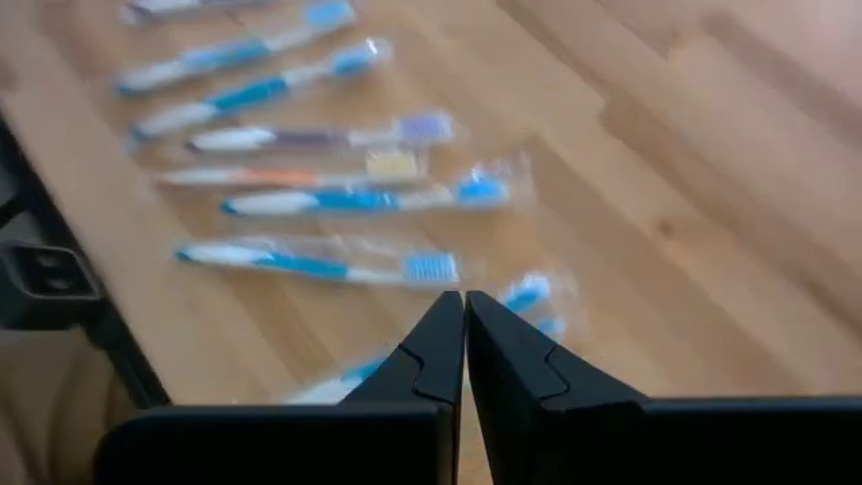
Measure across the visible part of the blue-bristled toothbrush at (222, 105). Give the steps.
Real size ≈ 20.1 cm
Edges: (131, 137), (391, 47)
Size in the image = √((391 − 131)² + (137 − 47)²) = 275 px
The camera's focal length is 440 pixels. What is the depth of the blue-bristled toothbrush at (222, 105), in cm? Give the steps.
Distance from the camera = focal length × real size / size in the image = 440 × 20.1 / 275 = 32.2 cm
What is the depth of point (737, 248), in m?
0.244
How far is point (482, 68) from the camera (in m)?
0.281
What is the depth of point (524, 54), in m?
0.278
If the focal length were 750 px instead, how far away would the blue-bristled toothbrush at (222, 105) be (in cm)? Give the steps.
Distance from the camera = focal length × real size / size in the image = 750 × 20.1 / 275 = 54.8 cm
